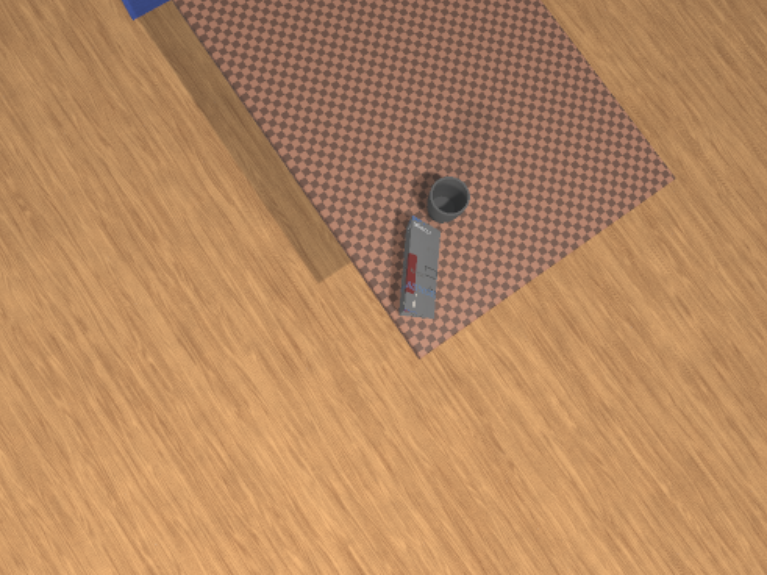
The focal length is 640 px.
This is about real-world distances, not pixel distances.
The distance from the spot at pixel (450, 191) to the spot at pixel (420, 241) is 95 millimetres.
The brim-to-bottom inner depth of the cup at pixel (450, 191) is 65 millimetres.
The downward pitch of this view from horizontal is 80 degrees.
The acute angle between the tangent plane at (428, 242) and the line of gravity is 37 degrees.
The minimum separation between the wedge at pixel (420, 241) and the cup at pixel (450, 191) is 10 millimetres.
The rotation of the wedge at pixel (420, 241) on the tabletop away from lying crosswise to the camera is 85 degrees.
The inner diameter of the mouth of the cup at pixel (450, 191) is 51 millimetres.
